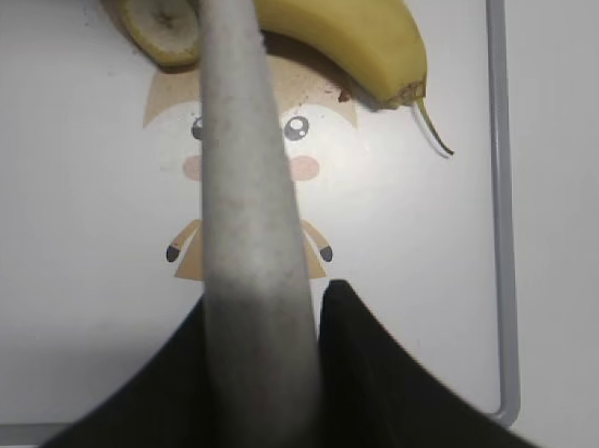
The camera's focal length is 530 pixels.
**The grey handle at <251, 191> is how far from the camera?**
Approx. 9.7 cm.

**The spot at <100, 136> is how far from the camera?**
Approx. 21.7 cm.

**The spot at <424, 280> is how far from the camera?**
Approx. 22.4 cm.

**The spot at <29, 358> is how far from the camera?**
Approx. 21.1 cm.

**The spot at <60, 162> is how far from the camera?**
Approx. 21.6 cm.

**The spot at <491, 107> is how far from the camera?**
Approx. 23.0 cm.

